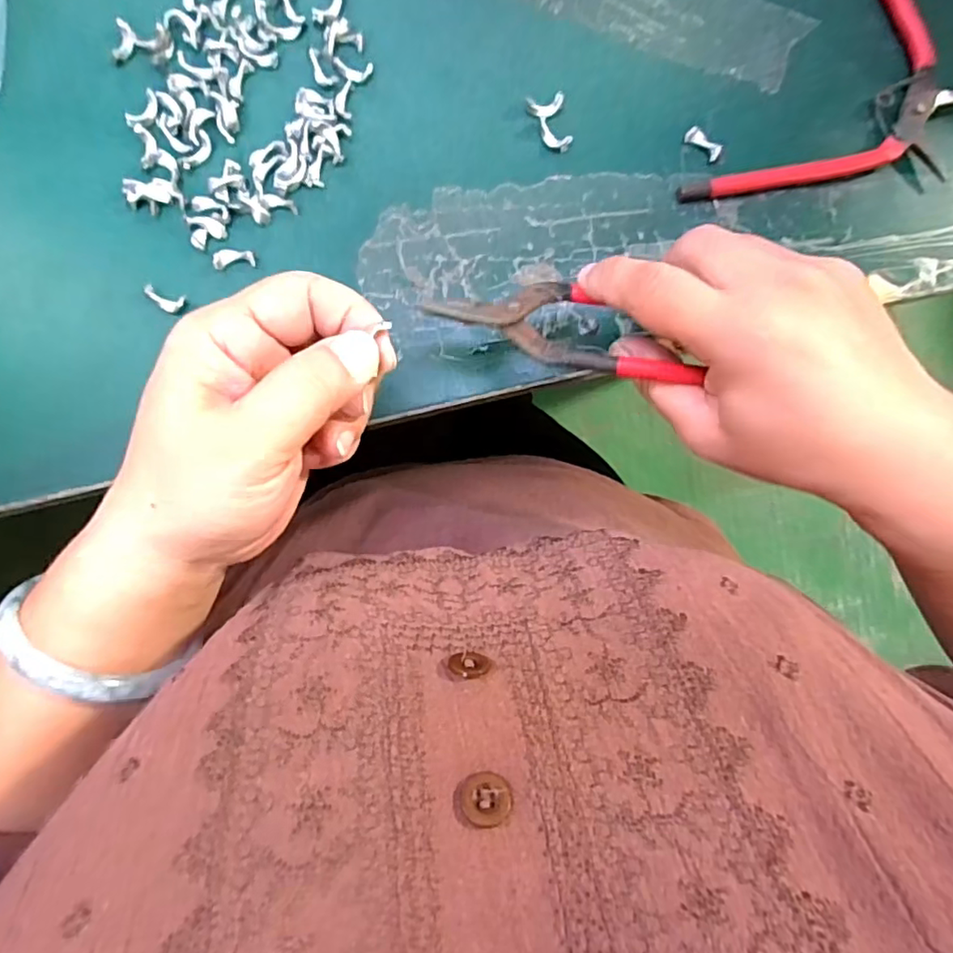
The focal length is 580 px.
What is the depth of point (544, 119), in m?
0.276
